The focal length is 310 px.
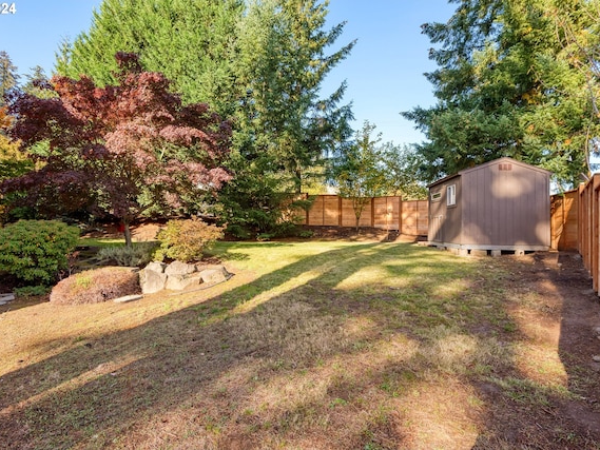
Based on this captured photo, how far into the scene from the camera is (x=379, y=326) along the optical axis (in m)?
3.44

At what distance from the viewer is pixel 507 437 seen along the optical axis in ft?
5.64

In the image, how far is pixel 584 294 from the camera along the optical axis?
169 inches

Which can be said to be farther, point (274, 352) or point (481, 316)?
point (481, 316)

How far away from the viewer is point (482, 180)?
7934 millimetres

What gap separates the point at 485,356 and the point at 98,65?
19.8m

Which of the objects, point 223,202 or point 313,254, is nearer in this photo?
point 313,254

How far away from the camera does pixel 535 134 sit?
9.89 meters

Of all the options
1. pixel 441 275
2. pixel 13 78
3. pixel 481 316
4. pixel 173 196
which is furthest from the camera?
pixel 13 78

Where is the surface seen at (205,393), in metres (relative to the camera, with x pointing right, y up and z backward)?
(-0.68, -1.21, -2.24)

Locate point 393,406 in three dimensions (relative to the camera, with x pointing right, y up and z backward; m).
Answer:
(0.61, -1.18, -2.01)

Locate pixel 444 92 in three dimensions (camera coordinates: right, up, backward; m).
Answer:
(5.89, 5.40, -12.57)

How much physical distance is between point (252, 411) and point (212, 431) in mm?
272

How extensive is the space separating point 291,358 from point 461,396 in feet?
4.36

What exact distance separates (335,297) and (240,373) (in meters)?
2.33

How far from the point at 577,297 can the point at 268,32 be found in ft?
49.1

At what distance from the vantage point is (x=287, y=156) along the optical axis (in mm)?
14789

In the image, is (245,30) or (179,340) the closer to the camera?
(179,340)

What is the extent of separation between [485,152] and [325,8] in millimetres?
11971

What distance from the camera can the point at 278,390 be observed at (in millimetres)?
2241

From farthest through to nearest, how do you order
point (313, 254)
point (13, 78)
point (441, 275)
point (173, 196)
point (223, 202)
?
point (13, 78), point (223, 202), point (313, 254), point (173, 196), point (441, 275)

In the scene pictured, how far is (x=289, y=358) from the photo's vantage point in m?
2.73

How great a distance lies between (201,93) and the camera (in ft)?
44.4
